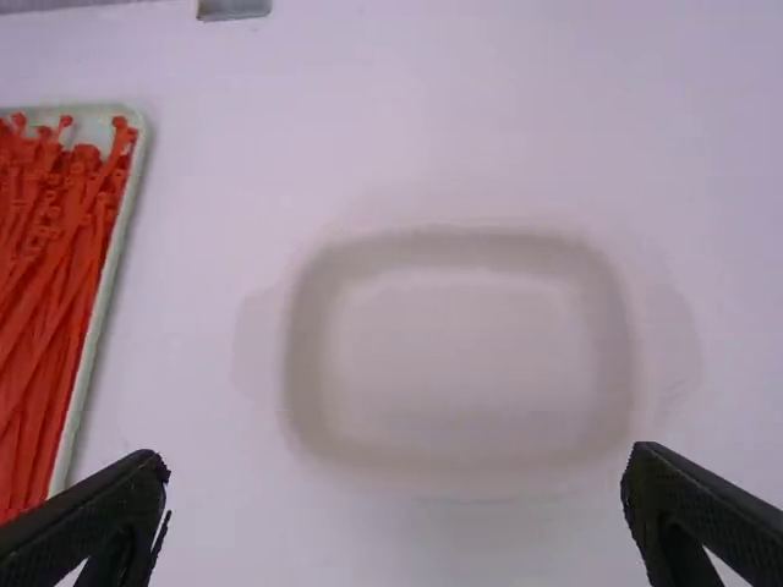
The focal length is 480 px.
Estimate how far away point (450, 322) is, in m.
0.286
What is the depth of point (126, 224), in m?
0.331
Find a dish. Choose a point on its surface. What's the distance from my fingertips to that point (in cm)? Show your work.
Where the fingertips would meet: pixel (396, 474), depth ≈ 9.5 cm
Dish: pixel (460, 239), depth ≈ 27.7 cm
Forward = object depth - fingertip depth = 27.7 - 9.5 = 18.2 cm
Right of the fingertips ≈ 3.8 cm
Down from the fingertips ≈ -6.9 cm
Straight-line distance = √(forward² + right² + down²) = √(18.2² + 3.8² + (-6.9)²) = 19.8 cm
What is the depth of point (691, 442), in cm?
25.2
